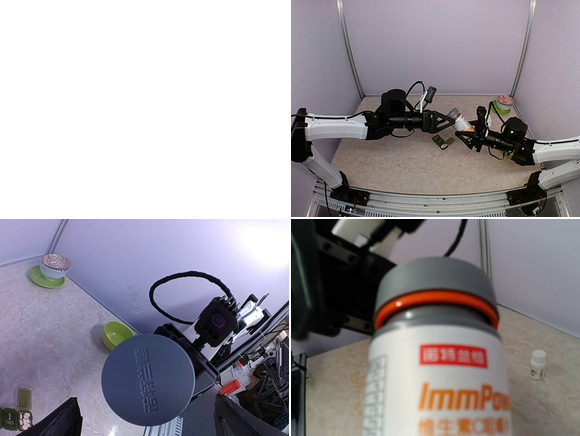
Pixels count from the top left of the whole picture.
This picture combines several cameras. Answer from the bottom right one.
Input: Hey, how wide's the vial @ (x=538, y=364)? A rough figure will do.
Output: about 3 centimeters
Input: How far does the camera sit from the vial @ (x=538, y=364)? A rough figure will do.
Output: about 45 centimeters
